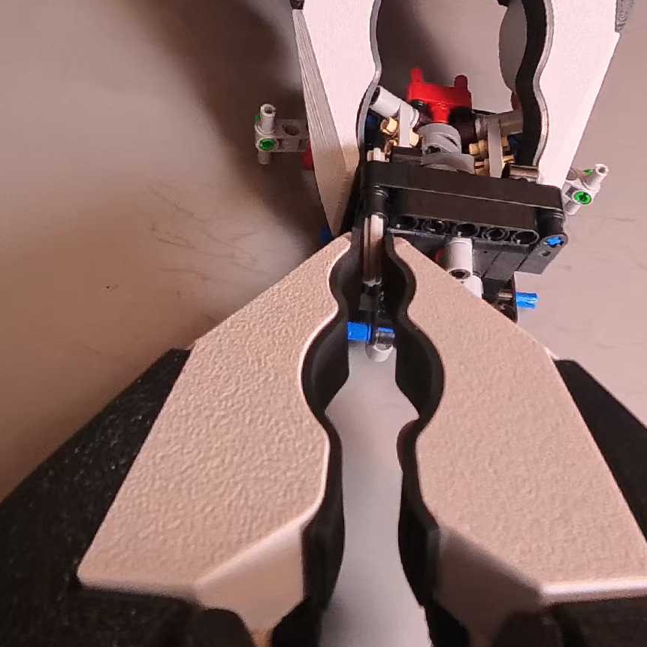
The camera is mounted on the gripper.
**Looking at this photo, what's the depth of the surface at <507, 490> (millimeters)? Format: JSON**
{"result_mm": 73}

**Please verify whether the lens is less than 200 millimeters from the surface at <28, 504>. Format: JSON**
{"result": true}

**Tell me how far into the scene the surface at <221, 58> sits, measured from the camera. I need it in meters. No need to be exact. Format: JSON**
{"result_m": 0.23}

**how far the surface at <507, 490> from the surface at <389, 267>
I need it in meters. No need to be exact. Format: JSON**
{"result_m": 0.06}

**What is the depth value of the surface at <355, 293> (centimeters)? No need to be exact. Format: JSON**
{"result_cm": 13}

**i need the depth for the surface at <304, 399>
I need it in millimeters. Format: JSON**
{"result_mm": 88}

